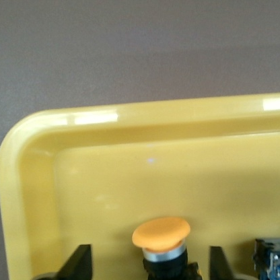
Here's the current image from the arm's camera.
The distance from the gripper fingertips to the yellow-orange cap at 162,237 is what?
The gap is 1.4 cm.

